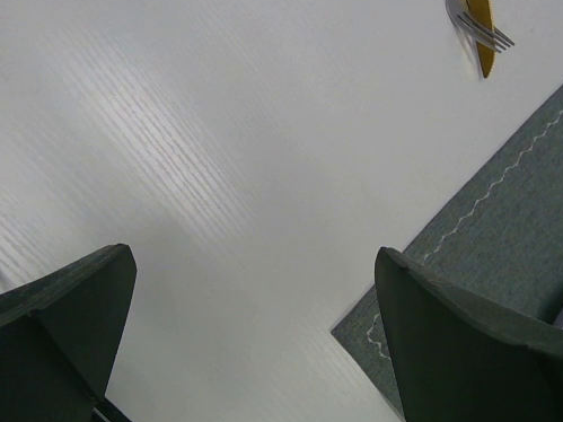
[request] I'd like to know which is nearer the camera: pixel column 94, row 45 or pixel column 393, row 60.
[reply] pixel column 94, row 45
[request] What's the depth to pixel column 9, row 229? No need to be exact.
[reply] 25 cm
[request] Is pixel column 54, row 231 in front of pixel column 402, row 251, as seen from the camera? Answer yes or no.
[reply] yes
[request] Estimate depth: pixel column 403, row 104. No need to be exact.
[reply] 35 cm
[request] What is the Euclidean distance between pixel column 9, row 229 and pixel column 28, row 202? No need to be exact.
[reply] 2 cm
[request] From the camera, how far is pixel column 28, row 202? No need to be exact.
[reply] 25 cm
